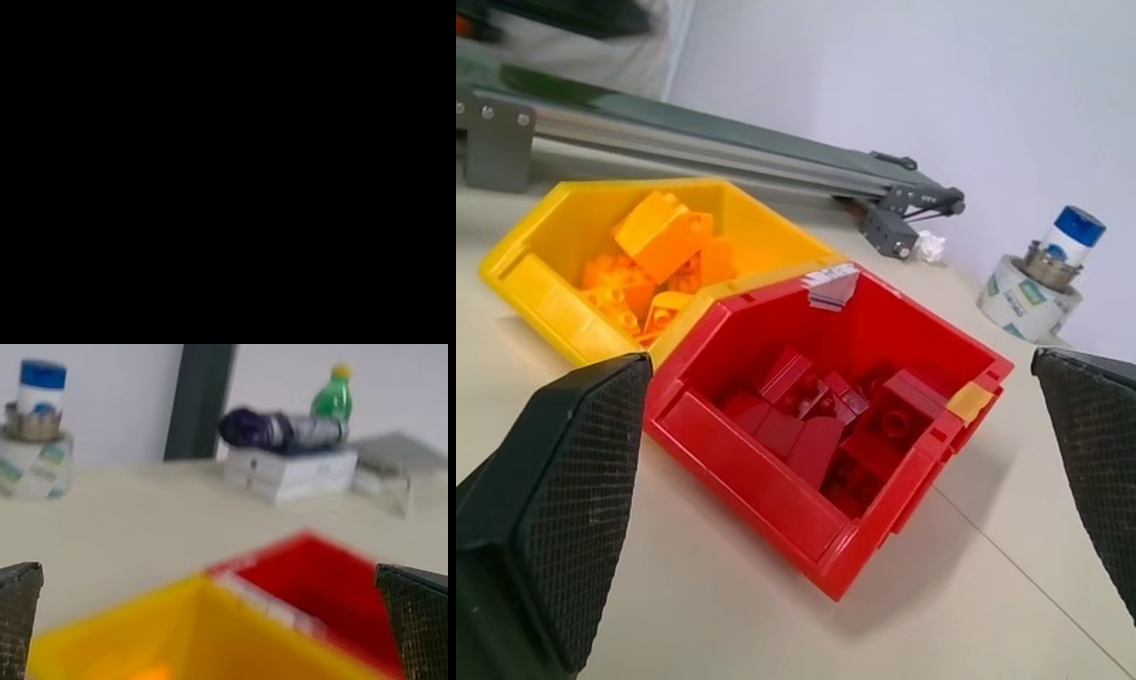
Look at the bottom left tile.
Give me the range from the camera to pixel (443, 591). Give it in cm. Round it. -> Approximately 9 cm
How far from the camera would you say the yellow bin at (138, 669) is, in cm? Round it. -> Approximately 24 cm
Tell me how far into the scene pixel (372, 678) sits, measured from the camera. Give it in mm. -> Approximately 217 mm
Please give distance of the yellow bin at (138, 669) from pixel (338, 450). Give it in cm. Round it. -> Approximately 56 cm
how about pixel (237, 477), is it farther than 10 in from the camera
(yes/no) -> Yes
